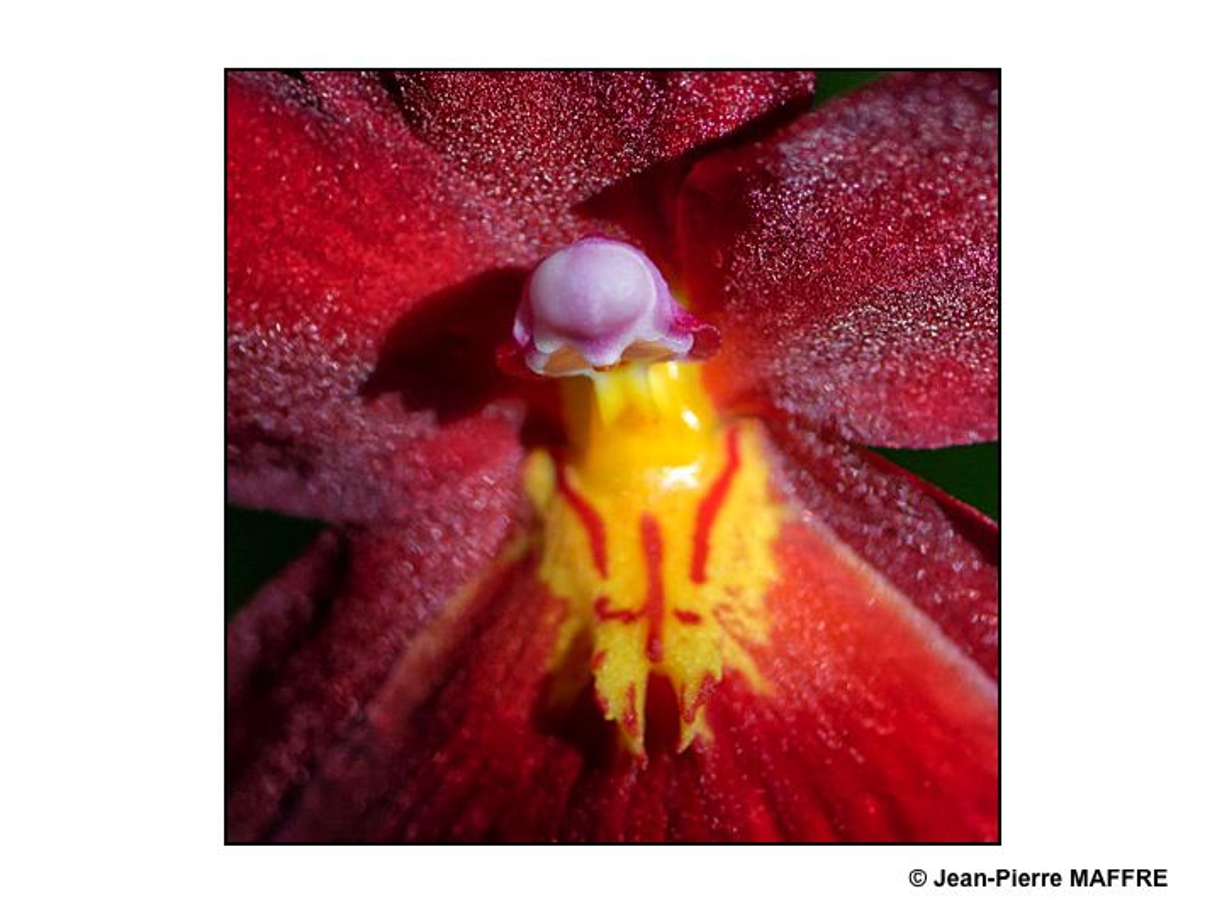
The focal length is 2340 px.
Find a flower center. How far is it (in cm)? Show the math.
Location: (652, 539)
Opposite edges: (625, 281), (679, 749)
Size in pixels = √((679 - 625)² + (749 - 281)²) = 471 px
Physical size ≈ 1.7 cm
Depth = focal length · physical size / size in pixels = 2340 · 1.7 / 471 = 8.4 cm
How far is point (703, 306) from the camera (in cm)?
8.2
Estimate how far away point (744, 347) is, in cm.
8.3
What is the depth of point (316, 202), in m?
0.08
